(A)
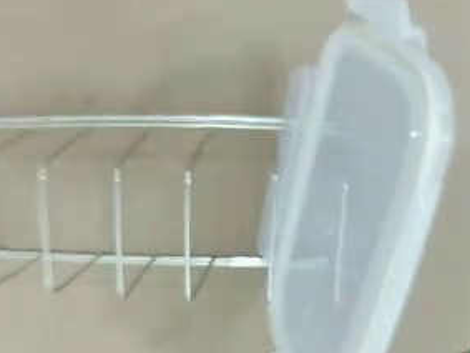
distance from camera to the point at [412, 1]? 34.0 cm
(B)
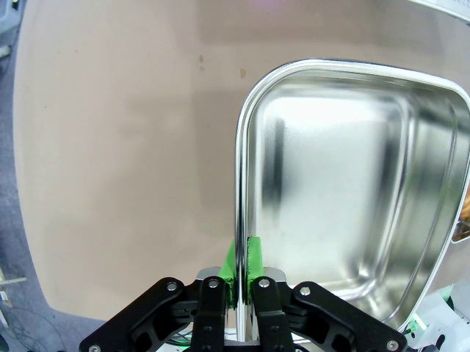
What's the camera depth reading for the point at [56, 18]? 29.1 cm
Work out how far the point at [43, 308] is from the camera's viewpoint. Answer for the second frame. 129.5 cm
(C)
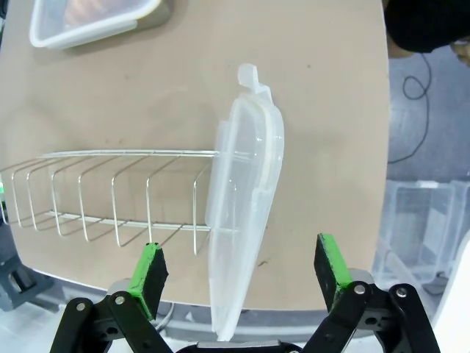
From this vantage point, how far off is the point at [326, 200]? 29.3 cm
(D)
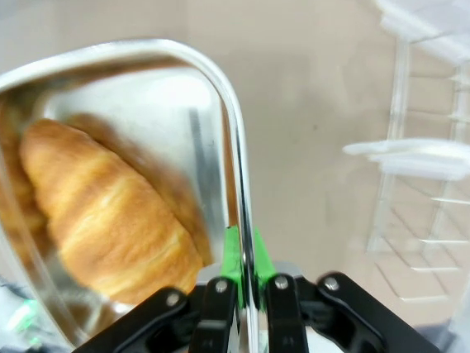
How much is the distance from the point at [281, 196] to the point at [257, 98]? 11.4 cm
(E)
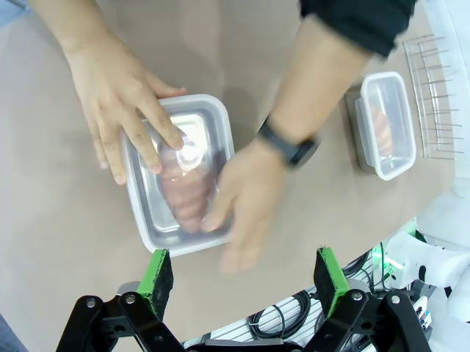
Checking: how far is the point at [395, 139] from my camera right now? 47.2 cm
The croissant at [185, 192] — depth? 33.5 cm
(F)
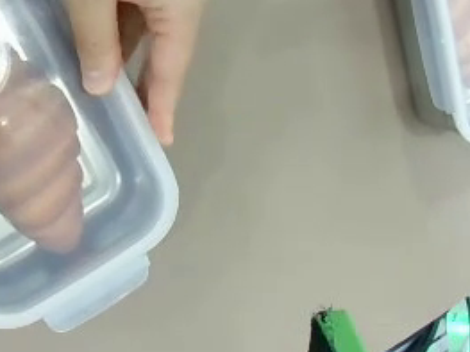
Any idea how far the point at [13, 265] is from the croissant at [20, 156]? 8.3 cm
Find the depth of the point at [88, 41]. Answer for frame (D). 30.8 cm
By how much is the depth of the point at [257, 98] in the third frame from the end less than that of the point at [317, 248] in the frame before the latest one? 15.5 cm
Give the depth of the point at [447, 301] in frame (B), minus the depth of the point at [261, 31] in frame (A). 26.6 cm
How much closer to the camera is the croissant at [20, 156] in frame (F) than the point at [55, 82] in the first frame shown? 5.8 cm
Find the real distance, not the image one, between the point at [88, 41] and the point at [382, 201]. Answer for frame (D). 40.5 cm
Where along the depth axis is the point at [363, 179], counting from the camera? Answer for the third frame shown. 28.2 cm
